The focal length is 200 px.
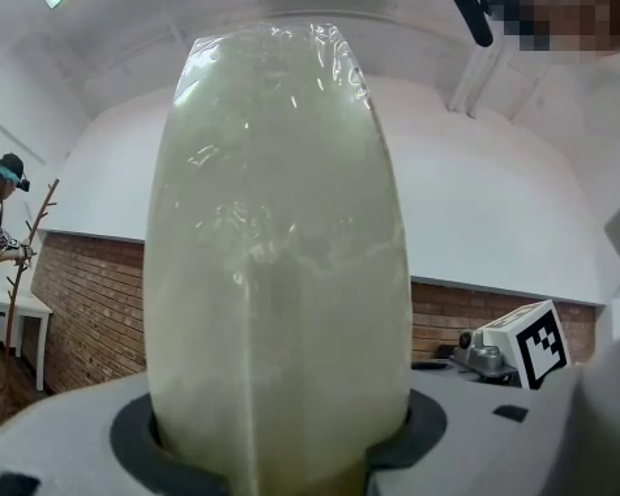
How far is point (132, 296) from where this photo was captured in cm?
83.6

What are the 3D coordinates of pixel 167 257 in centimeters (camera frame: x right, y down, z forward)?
(-4.7, 0.3, 5.5)

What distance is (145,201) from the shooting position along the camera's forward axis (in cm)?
88.9

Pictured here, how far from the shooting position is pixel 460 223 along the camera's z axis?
85.4cm

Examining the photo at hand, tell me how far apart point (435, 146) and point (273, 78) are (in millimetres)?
1309

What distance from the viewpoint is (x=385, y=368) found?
58 mm

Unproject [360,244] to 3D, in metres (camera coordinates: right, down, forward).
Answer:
(0.017, -0.001, 0.064)

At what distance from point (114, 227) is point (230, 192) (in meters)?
1.37

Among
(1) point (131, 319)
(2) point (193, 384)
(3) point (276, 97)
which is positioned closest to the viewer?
(2) point (193, 384)

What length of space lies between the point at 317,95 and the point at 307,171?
0.128 ft

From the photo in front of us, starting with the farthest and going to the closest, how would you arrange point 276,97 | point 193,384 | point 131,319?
point 131,319 → point 276,97 → point 193,384

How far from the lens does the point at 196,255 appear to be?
0.186 feet

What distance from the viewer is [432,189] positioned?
909 mm

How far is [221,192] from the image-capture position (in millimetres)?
61

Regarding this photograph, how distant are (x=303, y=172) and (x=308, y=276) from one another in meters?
0.04

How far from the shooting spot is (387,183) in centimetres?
6.9

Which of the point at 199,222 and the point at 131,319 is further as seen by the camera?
the point at 131,319

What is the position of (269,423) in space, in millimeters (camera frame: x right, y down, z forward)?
(-11, 58, 50)

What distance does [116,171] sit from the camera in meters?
0.99

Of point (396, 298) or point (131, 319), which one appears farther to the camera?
point (131, 319)

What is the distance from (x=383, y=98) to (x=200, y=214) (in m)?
1.60

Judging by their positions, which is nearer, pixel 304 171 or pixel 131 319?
pixel 304 171

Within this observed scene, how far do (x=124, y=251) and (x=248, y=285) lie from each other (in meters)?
1.45
